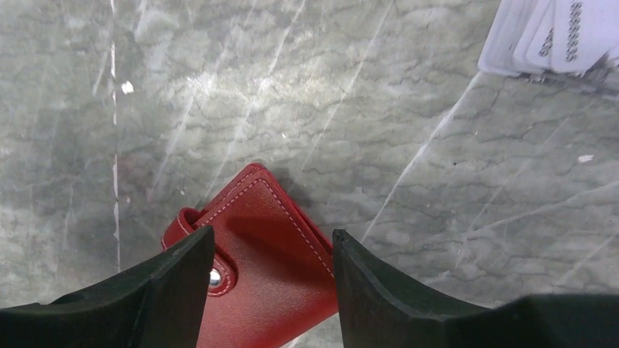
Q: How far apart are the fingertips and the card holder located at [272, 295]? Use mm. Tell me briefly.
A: About 31 mm from the card holder located at [272, 295].
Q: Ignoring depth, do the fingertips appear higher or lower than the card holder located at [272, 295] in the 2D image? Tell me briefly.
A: In the 2D image, the fingertips appear higher than the card holder located at [272, 295].
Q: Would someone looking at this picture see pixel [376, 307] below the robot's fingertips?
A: Yes.
